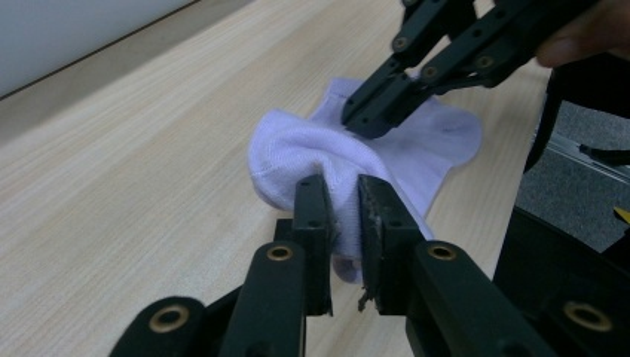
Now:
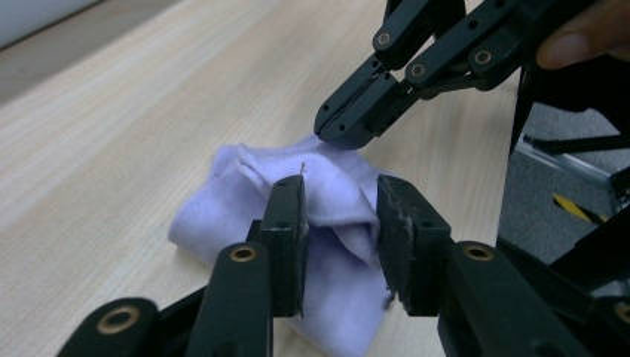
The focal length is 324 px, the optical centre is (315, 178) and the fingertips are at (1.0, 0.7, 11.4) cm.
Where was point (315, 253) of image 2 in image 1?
[383, 143]
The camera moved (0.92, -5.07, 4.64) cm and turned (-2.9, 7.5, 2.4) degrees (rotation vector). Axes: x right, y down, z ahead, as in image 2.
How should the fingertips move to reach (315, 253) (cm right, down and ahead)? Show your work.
Match in image 1: (383, 143)
Lens distortion: small
With the camera's turn undone = (383, 143) rotated by (2.9, -7.5, -2.4) degrees = (338, 125)
Parallax in y = 125 − 253 = -128 px
Pixels from centre = 125 − 178 = -53 px
Depth = (focal length × move down − pixels from centre × move ahead) / parallax = (324 × (-5.07) − (-53) × 4.64) / (-128) = (-1642.68 − (-245.92)) / (-128) = -1396.76 / (-128) = 10.9 cm
Right of the camera = (x − centre x) × depth / focal length = (315 − 315) × 10.9 / 324 = 0.0 cm
Down from the camera = (y − centre y) × depth / focal length = (253 − 178) × 10.9 / 324 = 2.5 cm
From the fingertips = (right, down, depth) − fingertips = (0.0, 2.5, 10.9) − (1.0, 0.7, 11.4) = (-1.0, 1.8, -0.5) cm
If I closed now, would that point be between the fingertips? maybe
